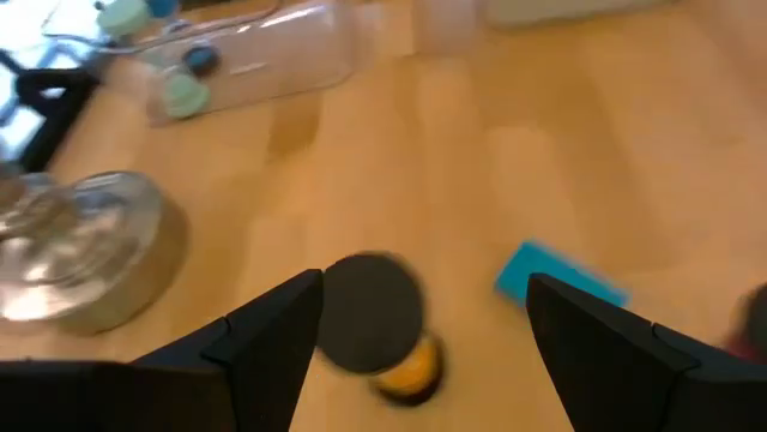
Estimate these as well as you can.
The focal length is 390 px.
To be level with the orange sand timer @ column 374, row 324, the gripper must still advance 19 mm.
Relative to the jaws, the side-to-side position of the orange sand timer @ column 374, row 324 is 15 mm left.
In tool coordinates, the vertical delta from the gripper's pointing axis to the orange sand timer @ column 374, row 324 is 25 mm down.
